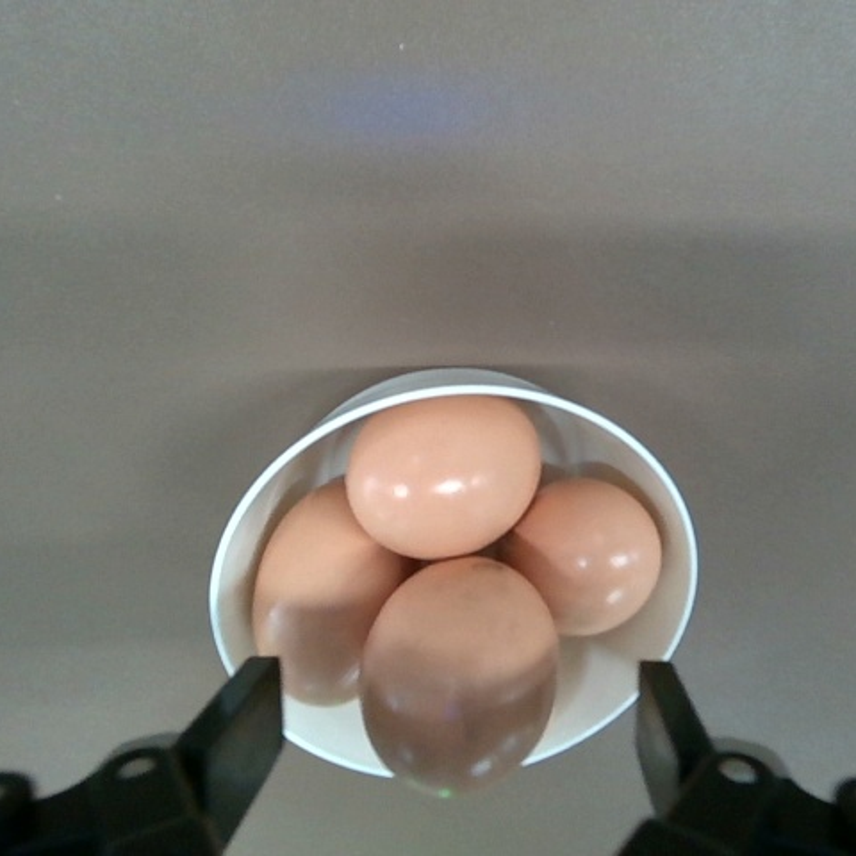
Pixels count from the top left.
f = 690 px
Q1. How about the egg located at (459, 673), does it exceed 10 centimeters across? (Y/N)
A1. N

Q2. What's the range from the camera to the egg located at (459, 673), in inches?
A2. The depth is 5.7 inches.

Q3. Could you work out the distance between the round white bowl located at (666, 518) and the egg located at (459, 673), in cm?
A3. Approximately 6.9 centimeters.

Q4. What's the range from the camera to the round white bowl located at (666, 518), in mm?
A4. That's 181 millimeters.

